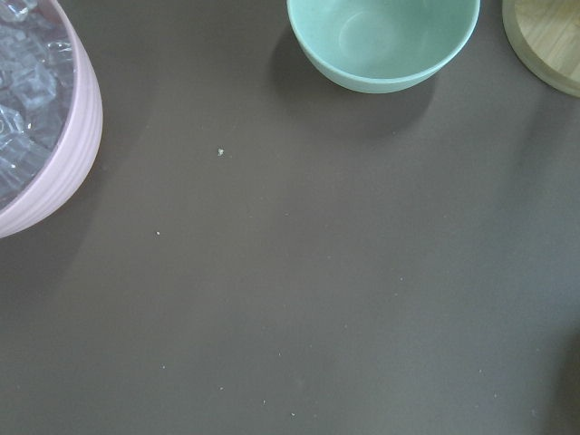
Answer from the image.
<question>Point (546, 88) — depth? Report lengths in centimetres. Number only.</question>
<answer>33</answer>
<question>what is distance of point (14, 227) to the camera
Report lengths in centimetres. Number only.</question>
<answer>27</answer>
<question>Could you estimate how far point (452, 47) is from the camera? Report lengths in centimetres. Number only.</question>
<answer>29</answer>
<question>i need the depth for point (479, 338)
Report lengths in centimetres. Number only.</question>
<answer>30</answer>
